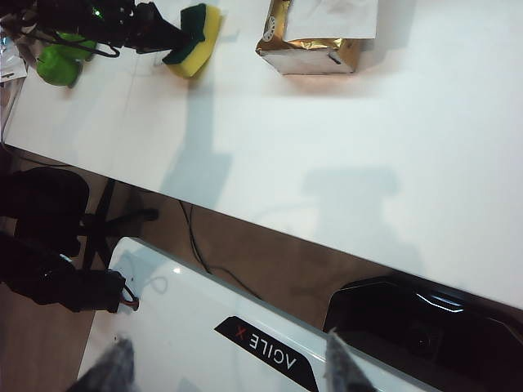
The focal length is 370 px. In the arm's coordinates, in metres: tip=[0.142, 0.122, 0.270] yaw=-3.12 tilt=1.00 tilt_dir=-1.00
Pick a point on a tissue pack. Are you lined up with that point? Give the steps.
Tissue pack: at (304, 56)
Spot straight below the gripper: (467, 312)
Gap right in the image ≈ -0.110 m
Gap up in the image ≈ 0.239 m
Image right, in the arm's axes = (cos(yaw), sin(yaw)) = (cos(-3.12), sin(-3.12)) = (-1.000, -0.022)
Image up, in the arm's axes = (-sin(yaw), cos(yaw)) = (0.022, -1.000)
Move = gap right * image right + gap up * image up = -0.110 * (-1.000, -0.022) + 0.239 * (0.022, -1.000) = (0.115, -0.237) m
New position = tip + move = (0.142, 0.122) + (0.115, -0.237) = (0.257, -0.115) m
Length of the move = sqrt(0.115^2 + (-0.237)^2) = 0.263 m
Lined up (within 0.02 m)? 0.263 >= 0.02, so no
